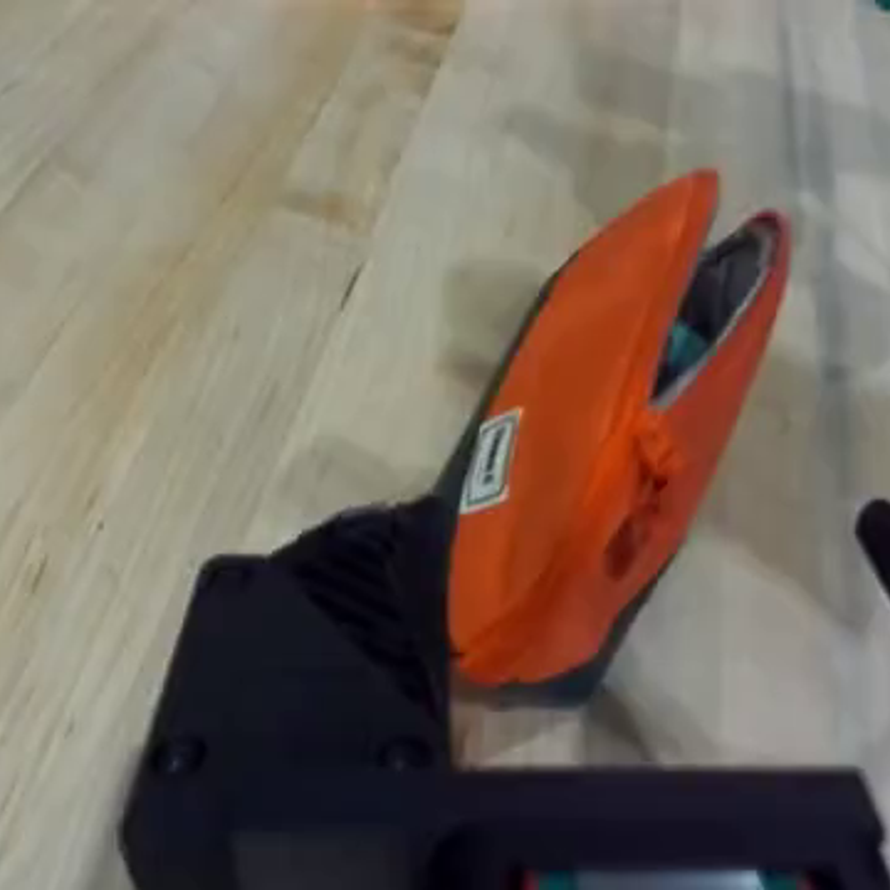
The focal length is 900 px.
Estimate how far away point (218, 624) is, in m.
0.129
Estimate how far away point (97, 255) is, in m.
0.358
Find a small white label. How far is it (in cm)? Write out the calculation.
Position in the image: (485, 493)
Edges: (481, 507), (505, 413)
Apparent size = √((505 - 481)² + (507 - 413)²) = 97 px
Real size ≈ 3.4 cm
Distance = focal length × real size / apparent size = 900 × 3.4 / 97 = 31.5 cm
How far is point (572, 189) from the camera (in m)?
0.475
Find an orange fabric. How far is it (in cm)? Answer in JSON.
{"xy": [562, 552], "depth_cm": 25.9}
